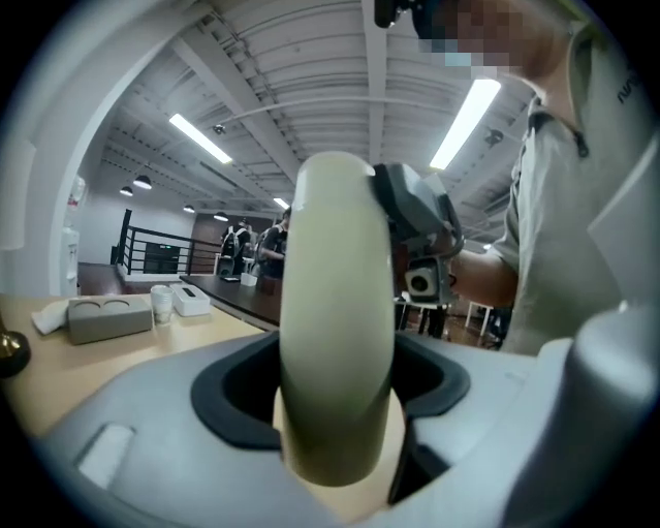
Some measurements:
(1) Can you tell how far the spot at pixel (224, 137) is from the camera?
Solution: 1.99 metres
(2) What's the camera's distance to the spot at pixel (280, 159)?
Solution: 2.16 metres
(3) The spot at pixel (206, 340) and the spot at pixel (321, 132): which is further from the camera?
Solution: the spot at pixel (321, 132)
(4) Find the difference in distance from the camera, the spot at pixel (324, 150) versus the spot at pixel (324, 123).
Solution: 0.59 metres
